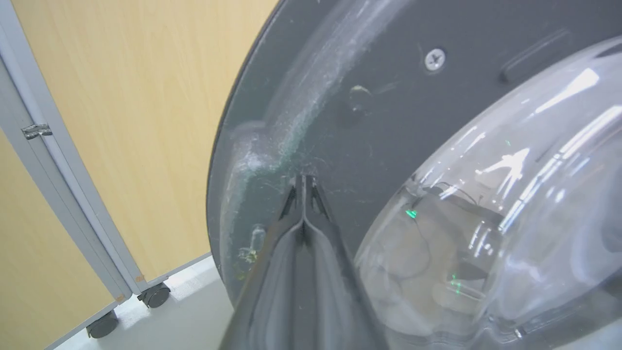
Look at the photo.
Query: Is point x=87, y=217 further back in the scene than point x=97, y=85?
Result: Yes.
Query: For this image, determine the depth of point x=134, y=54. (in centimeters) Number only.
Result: 36.2
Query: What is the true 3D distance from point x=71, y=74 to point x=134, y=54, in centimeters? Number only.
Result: 9.1
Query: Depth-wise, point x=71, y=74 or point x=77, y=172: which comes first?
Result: point x=71, y=74
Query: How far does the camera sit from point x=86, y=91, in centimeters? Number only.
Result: 34.8
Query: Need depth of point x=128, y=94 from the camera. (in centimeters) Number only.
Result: 38.0
